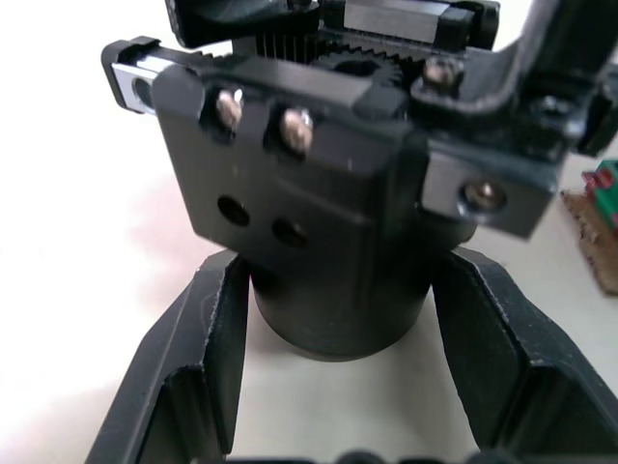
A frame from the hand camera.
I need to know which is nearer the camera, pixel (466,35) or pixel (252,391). pixel (466,35)
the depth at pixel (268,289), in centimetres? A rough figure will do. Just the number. 8
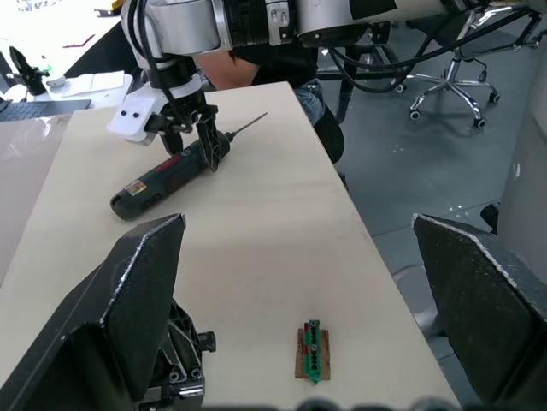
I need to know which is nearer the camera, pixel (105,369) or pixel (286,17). pixel (105,369)
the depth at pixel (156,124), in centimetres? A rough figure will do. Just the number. 37
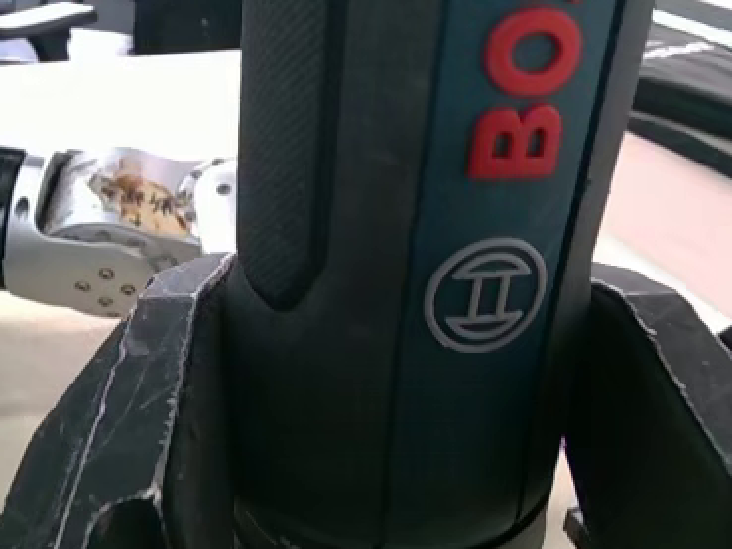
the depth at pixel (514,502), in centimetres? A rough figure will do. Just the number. 8
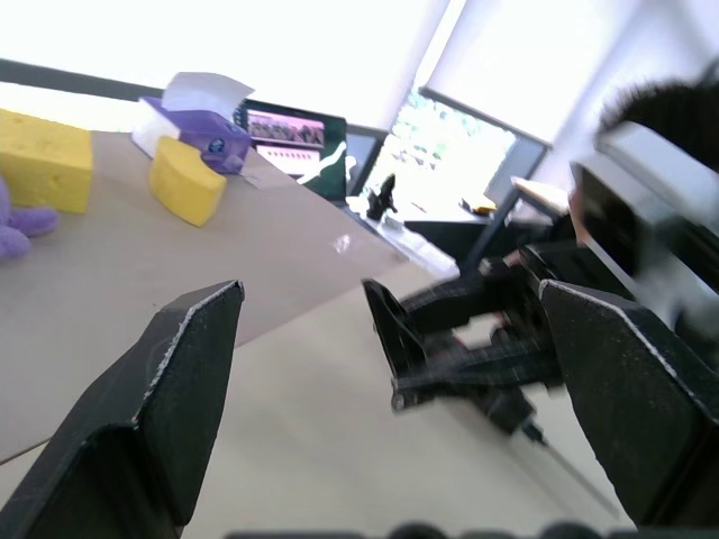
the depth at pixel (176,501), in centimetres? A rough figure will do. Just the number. 7
